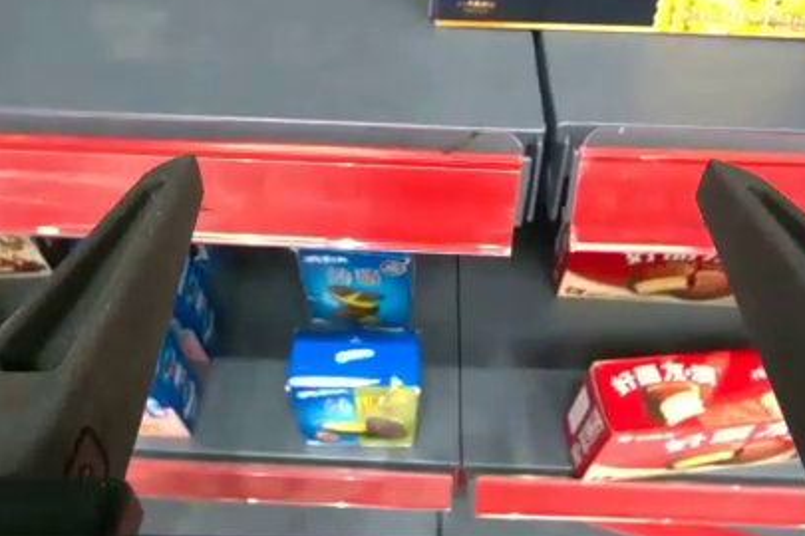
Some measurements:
Between the blue box located at <352, 368> and the red shelf rail located at <295, 195>, the greater distance from the camera belongs to the blue box.
The blue box located at <352, 368> is approximately four inches in width.
